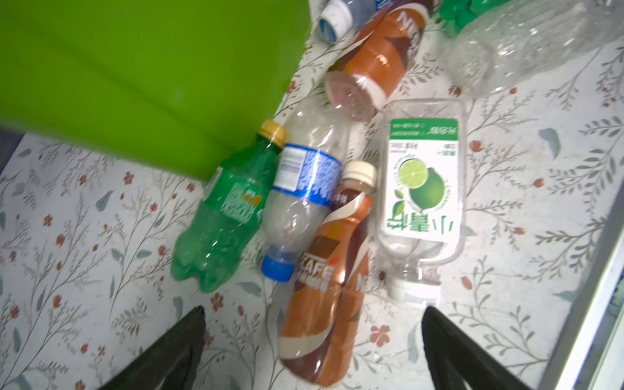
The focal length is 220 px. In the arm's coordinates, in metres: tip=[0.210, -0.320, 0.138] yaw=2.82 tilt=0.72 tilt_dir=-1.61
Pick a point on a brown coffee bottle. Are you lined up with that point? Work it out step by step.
Brown coffee bottle: pixel (324, 293)
Where the gripper would land if lowered vertically: (332, 291)
Gap right in the image ~ -0.006 m
Gap up in the image ~ -0.002 m
Image right, in the arm's axes = (cos(yaw), sin(yaw)) = (cos(2.82), sin(2.82)) = (-0.949, 0.316)
Image up, in the arm's axes = (-sin(yaw), cos(yaw)) = (-0.316, -0.949)
Move = gap right * image right + gap up * image up = -0.006 * (-0.949, 0.316) + (-0.002) * (-0.316, -0.949) = (0.006, 0.000) m
Target = tip + move = (0.210, -0.320) + (0.006, 0.000) = (0.216, -0.320) m
Length of the move = sqrt(0.006**2 + 0.000**2) = 0.006 m
Lined up (within 0.02 m)? 0.006 < 0.02, so yes
